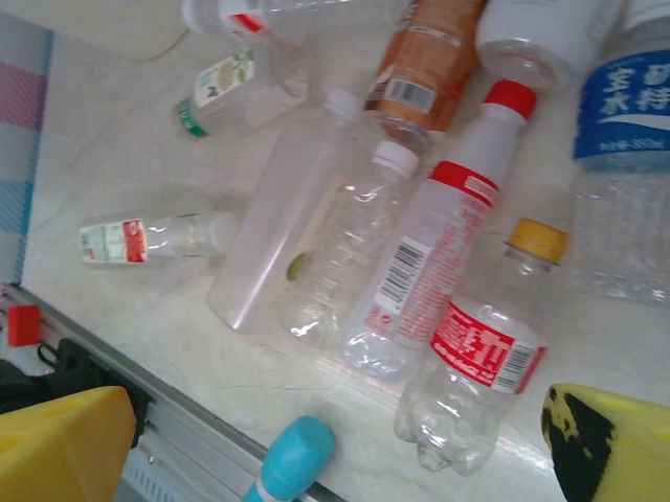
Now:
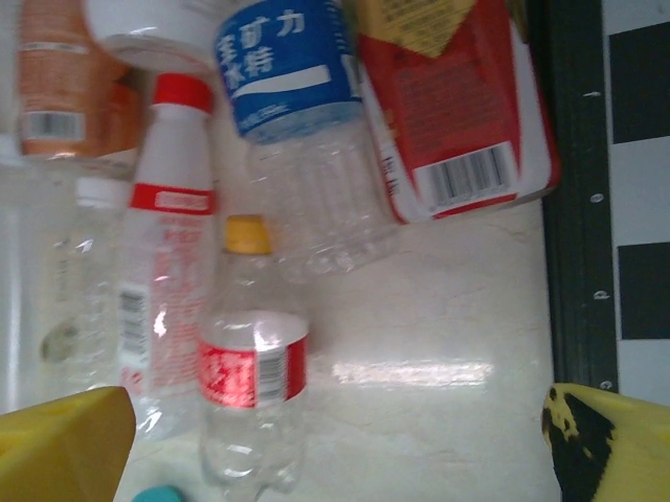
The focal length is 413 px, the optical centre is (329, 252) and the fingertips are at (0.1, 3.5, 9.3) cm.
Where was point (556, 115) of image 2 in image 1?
out of view
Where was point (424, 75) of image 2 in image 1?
out of view
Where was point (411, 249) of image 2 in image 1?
out of view
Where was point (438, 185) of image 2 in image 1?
out of view
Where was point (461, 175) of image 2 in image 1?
out of view
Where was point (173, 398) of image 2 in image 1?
[404, 349]
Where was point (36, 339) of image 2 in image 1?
[290, 256]
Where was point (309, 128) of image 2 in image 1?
out of view
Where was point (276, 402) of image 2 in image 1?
[507, 391]
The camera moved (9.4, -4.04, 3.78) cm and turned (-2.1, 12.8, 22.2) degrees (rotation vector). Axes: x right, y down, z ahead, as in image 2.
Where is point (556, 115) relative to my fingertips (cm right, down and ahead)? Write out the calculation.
Same point in image 1: out of view, so can't triangulate
Estimated depth ~ 16.0 cm
Right of the camera = (x - centre x) * depth / focal length = (556 - 329) * 16.0 / 413 = 8.8 cm
Down from the camera = (y - centre y) * depth / focal length = (115 - 252) * 16.0 / 413 = -5.3 cm
Offset = (right, down, depth) - fingertips = (8.8, -5.3, 16.0) - (0.1, 3.5, 9.3) = (8.7, -8.8, 6.7) cm
Would the fingertips close on that exact spot? no
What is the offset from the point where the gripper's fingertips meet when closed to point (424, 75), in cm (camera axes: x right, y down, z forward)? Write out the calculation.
Same point in image 1: out of view, so can't triangulate
Estimated depth ~ 14.7 cm
Right of the camera = (x - centre x) * depth / focal length = (424 - 329) * 14.7 / 413 = 3.4 cm
Down from the camera = (y - centre y) * depth / focal length = (75 - 252) * 14.7 / 413 = -6.3 cm
Offset = (right, down, depth) - fingertips = (3.4, -6.3, 14.7) - (0.1, 3.5, 9.3) = (3.3, -9.8, 5.4) cm
Would the fingertips close on that exact spot? no
